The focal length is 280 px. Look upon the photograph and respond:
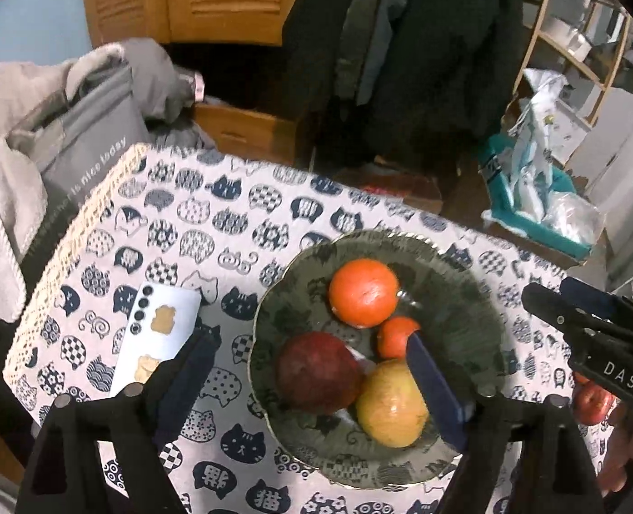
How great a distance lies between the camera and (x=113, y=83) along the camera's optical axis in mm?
255

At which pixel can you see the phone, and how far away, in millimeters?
(158, 335), 235 millimeters

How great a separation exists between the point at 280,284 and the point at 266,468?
0.578 ft

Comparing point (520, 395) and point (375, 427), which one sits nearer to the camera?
point (375, 427)

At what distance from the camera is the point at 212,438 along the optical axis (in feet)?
0.657

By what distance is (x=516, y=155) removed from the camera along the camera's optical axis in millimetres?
451

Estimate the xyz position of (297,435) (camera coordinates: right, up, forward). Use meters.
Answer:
(-0.016, -0.160, 0.213)

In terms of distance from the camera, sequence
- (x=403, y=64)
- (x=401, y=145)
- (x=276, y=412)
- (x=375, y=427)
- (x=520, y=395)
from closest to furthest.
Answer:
(x=375, y=427)
(x=276, y=412)
(x=520, y=395)
(x=403, y=64)
(x=401, y=145)

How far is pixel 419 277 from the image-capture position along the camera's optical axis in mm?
309

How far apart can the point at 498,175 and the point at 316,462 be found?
0.576m

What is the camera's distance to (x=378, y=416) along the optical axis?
0.184m

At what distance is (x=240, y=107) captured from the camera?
71.5 centimetres

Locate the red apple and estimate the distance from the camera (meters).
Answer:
[317,373], 0.195 meters

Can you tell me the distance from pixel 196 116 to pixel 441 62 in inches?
26.30

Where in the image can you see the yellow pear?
[392,404]

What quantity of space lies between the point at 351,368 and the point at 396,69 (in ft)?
1.452

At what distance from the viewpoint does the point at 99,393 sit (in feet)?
0.631

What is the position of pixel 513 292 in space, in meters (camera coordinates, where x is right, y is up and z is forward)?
(0.255, -0.046, 0.293)

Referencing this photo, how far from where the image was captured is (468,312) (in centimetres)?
26.4

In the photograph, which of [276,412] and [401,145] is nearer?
[276,412]
